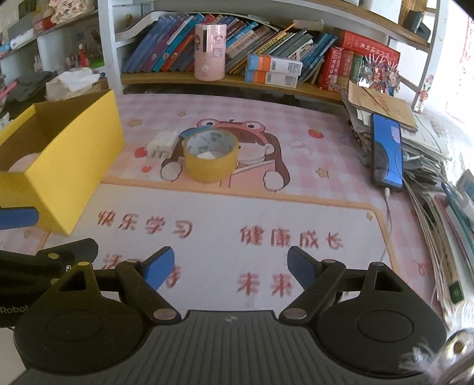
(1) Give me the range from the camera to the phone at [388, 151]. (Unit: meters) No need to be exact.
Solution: 0.34 m
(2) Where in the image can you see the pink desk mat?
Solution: [311, 201]
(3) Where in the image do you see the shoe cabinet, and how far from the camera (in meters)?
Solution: Not in frame
